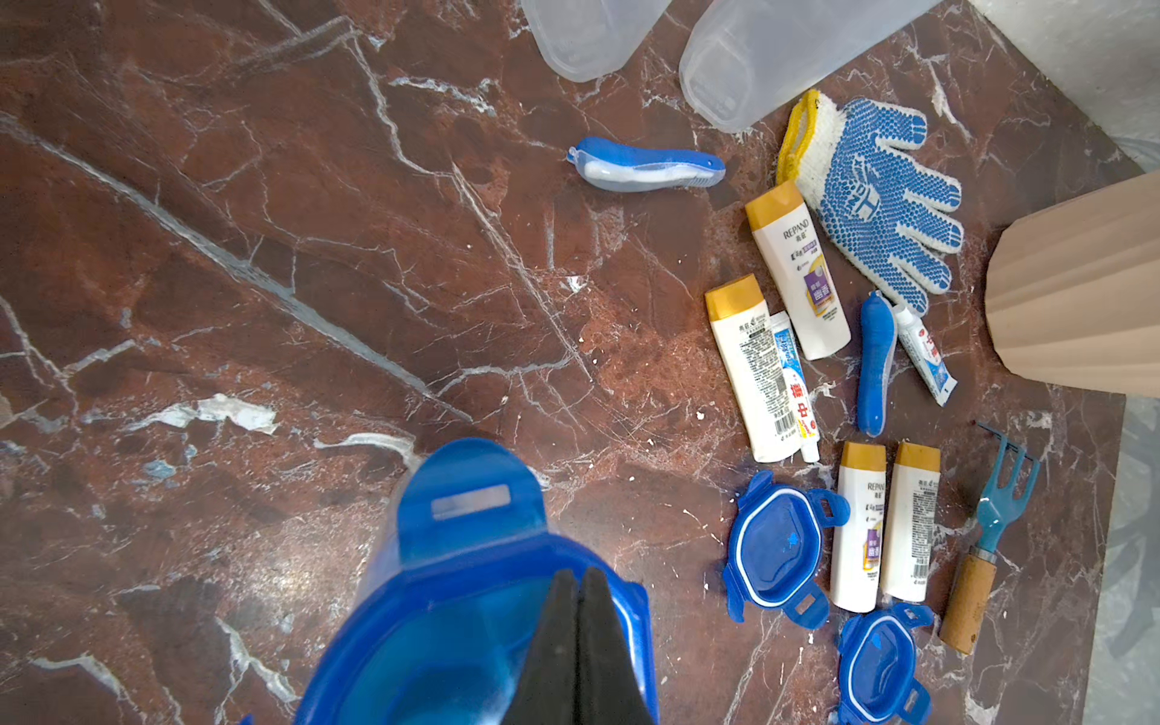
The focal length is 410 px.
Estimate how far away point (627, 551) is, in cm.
26.6
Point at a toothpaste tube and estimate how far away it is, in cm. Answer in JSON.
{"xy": [916, 341], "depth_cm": 34.3}
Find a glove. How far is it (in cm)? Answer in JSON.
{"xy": [879, 200], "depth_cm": 32.8}
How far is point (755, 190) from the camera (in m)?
0.299
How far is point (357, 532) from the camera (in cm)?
21.2
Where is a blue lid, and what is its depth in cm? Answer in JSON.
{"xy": [775, 537], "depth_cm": 30.8}
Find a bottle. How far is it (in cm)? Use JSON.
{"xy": [779, 220], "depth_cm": 27.8}
